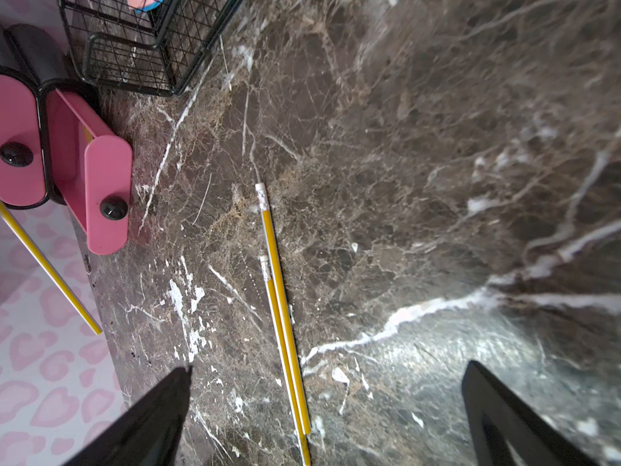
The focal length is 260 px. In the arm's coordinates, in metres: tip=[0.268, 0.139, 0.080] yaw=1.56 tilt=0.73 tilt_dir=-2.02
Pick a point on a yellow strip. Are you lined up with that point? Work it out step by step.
Yellow strip: at (265, 214)
Spot straight below the gripper: (400, 312)
Offset right in the picture ≈ -0.102 m
Offset up in the picture ≈ 0.045 m
Picture right, in the arm's axes = (cos(yaw), sin(yaw)) = (cos(1.56), sin(1.56)) = (0.011, 1.000)
Picture up, in the arm's axes = (-sin(yaw), cos(yaw)) = (-1.000, 0.011)
Move = offset right * picture right + offset up * picture up = -0.102 * (0.011, 1.000) + 0.045 * (-1.000, 0.011) = (-0.046, -0.102) m
Target = tip + move = (0.268, 0.139) + (-0.046, -0.102) = (0.222, 0.037) m
Distance to move = sqrt((-0.046)^2 + (-0.102)^2) = 0.112 m
Lined up (within 0.02 m)? 0.112 >= 0.02, so no
